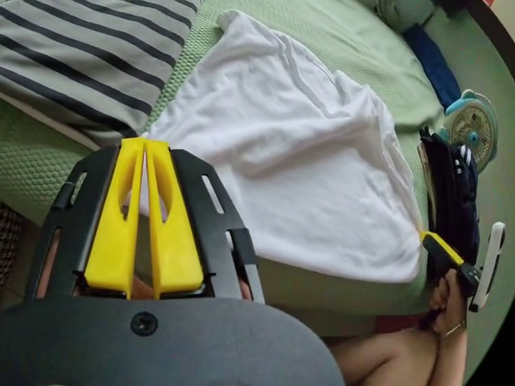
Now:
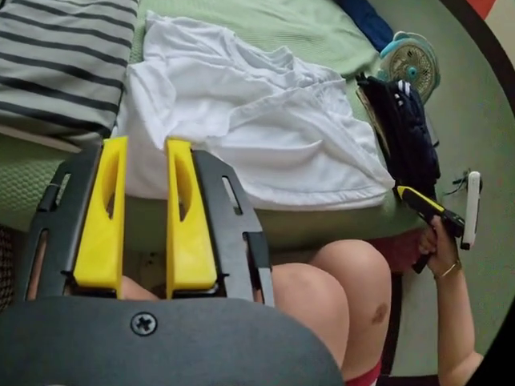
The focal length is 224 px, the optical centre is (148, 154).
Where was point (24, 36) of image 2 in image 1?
[68, 13]
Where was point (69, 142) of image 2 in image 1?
[88, 137]
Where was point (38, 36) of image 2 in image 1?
[82, 15]
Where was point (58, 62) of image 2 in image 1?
[96, 46]
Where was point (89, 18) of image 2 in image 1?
[142, 5]
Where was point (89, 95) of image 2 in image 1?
[122, 88]
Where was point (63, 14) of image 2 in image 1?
out of view
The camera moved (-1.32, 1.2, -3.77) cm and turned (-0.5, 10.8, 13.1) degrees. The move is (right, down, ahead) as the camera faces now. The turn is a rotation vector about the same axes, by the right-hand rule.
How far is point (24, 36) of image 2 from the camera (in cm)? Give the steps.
Same point in image 1: (68, 13)
Lens distortion: too large to triangulate
Depth by eye ≈ 23.7 cm
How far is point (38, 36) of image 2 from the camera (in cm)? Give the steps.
Same point in image 1: (82, 15)
Lens distortion: too large to triangulate
Depth by eye ≈ 24.5 cm
